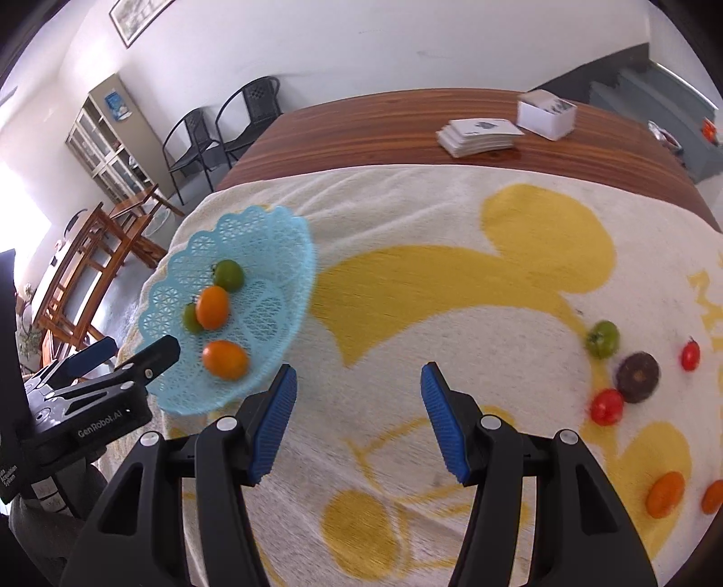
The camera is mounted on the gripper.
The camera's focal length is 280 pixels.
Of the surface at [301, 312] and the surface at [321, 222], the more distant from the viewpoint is the surface at [321, 222].
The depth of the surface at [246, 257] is 28.8 cm.
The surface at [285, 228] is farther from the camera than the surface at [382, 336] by 4.0 cm.
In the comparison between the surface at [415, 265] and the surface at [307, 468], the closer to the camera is the surface at [307, 468].
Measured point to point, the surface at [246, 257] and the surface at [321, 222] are 9.2 cm apart.
